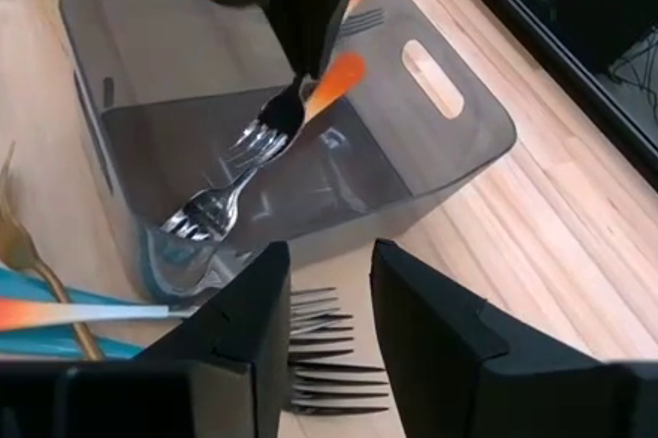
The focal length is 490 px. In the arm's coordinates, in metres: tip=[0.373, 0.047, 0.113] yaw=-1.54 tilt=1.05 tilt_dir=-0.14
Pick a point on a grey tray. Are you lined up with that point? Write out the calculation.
Grey tray: pixel (443, 129)
Going straight down, the gripper lands at: (226, 400)
Offset right in the picture ≈ 0.108 m
Offset up in the picture ≈ 0.146 m
Picture right, in the arm's axes = (cos(yaw), sin(yaw)) = (cos(-1.54), sin(-1.54)) = (0.031, -1.000)
Picture up, in the arm's axes = (-sin(yaw), cos(yaw)) = (1.000, 0.031)
Move = offset right · picture right + offset up · picture up = 0.108 · (0.031, -1.000) + 0.146 · (1.000, 0.031) = (0.149, -0.103) m
Goal = tip + move = (0.373, 0.047) + (0.149, -0.103) = (0.522, -0.056) m
Length of the move = √(0.149² + (-0.103)²) = 0.181 m
Lined up (within 0.02 m)? 0.181 ≥ 0.02, so no
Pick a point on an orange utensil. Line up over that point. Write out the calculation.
Orange utensil: pixel (9, 311)
Going straight down, the gripper lands at: (226, 400)
Offset right in the picture ≈ -0.090 m
Offset up in the picture ≈ 0.022 m
Picture right, in the arm's axes = (cos(yaw), sin(yaw)) = (cos(-1.54), sin(-1.54)) = (0.031, -1.000)
Picture up, in the arm's axes = (-sin(yaw), cos(yaw)) = (1.000, 0.031)
Move = offset right · picture right + offset up · picture up = -0.090 · (0.031, -1.000) + 0.022 · (1.000, 0.031) = (0.019, 0.091) m
Goal = tip + move = (0.373, 0.047) + (0.019, 0.091) = (0.392, 0.138) m
Length of the move = √(0.019² + 0.091²) = 0.093 m
Lined up to begin with (within 0.02 m)? 0.093 ≥ 0.02, so no
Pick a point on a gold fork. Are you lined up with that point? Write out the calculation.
Gold fork: pixel (17, 226)
Going straight down, the gripper lands at: (226, 400)
Offset right in the picture ≈ -0.096 m
Offset up in the picture ≈ 0.054 m
Picture right, in the arm's axes = (cos(yaw), sin(yaw)) = (cos(-1.54), sin(-1.54)) = (0.031, -1.000)
Picture up, in the arm's axes = (-sin(yaw), cos(yaw)) = (1.000, 0.031)
Move = offset right · picture right + offset up · picture up = -0.096 · (0.031, -1.000) + 0.054 · (1.000, 0.031) = (0.051, 0.098) m
Goal = tip + move = (0.373, 0.047) + (0.051, 0.098) = (0.424, 0.145) m
Length of the move = √(0.051² + 0.098²) = 0.110 m
Lined up (within 0.02 m)? 0.110 ≥ 0.02, so no
